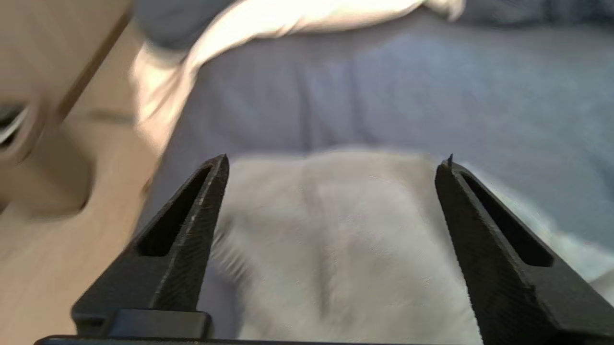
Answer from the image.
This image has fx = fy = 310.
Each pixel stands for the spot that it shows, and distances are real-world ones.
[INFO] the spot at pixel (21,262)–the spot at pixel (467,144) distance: 116.3 centimeters
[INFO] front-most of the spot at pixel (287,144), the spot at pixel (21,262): the spot at pixel (287,144)
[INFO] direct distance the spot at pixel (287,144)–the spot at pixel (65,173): 89.7 centimeters
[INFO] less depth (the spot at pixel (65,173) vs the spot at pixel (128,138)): the spot at pixel (65,173)
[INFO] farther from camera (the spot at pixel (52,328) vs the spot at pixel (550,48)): the spot at pixel (52,328)
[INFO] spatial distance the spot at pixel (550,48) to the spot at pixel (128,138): 122.6 centimeters
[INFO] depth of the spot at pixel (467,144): 42.2 centimeters
